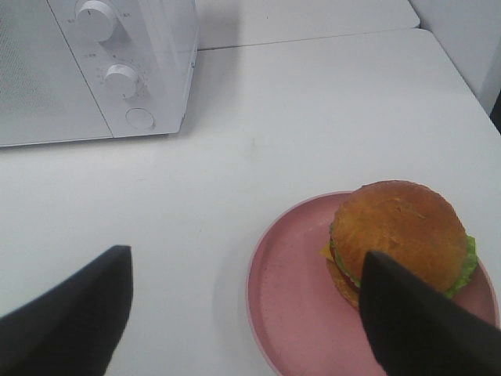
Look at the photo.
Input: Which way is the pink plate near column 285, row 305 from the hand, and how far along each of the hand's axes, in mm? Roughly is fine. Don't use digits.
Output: Right by thirty-five millimetres, down by one hundred sixty-six millimetres and forward by one hundred eighty-eight millimetres
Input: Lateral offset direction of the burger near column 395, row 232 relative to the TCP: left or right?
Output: Right
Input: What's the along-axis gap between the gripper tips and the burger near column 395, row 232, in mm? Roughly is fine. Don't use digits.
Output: One hundred fifty-one millimetres
